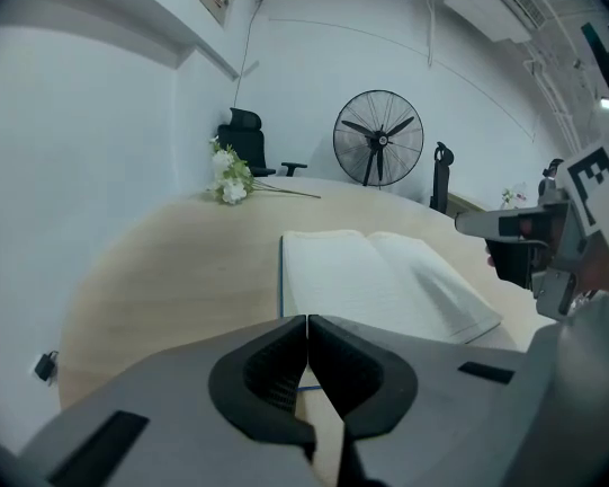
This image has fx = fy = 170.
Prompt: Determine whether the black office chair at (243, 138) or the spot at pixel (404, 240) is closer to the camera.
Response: It's the spot at pixel (404, 240).

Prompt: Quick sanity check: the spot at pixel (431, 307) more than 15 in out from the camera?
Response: No

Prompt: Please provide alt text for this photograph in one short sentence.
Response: A wide-angle view from behind a black gripper shows a light wooden table with paper and white flowers, with a large fan against the white wall beyond.

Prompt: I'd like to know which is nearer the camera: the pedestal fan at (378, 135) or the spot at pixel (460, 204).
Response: The closer one is the pedestal fan at (378, 135).

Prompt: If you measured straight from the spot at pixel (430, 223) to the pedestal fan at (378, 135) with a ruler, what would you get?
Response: Straight line: 43 in.

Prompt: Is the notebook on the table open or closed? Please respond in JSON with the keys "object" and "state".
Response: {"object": "notebook", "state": "open"}

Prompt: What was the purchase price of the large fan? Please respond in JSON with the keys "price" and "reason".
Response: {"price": null, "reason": "The price of the fan cannot be determined from the photograph."}

